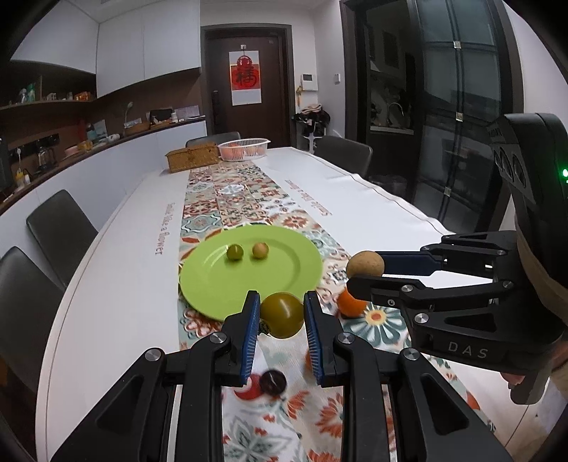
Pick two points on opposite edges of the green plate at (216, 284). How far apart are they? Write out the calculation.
Physical span ~ 21.9 cm
Opposite edges: (180, 287), (318, 250)
Span in pixels = sqrt((318 - 180)**2 + (287 - 250)**2) = 143 px
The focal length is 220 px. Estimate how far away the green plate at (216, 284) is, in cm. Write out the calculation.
Depth = focal length * physical span / span in pixels = 220 * 21.9 / 143 = 33.7 cm
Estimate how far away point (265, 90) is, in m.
2.032
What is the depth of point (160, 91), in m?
1.500
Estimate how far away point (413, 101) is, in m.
2.242
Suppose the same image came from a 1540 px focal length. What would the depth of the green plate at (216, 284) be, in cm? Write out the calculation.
Depth = focal length * physical span / span in pixels = 1540 * 21.9 / 143 = 235.8 cm
